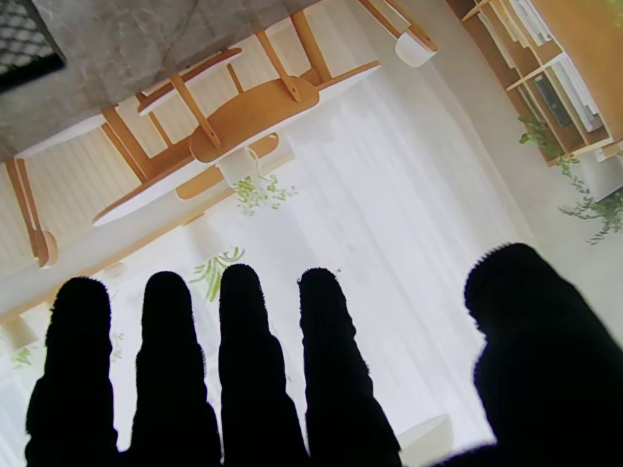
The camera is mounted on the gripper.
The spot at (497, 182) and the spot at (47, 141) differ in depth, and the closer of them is the spot at (47, 141).
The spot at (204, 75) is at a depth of 47.1 cm.
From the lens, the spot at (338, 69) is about 49.3 cm away.
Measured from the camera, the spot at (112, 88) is 39.9 cm away.
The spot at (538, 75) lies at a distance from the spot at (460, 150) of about 15.5 cm.
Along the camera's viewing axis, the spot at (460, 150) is 50.3 cm out.
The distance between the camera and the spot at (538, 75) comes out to 53.2 cm.
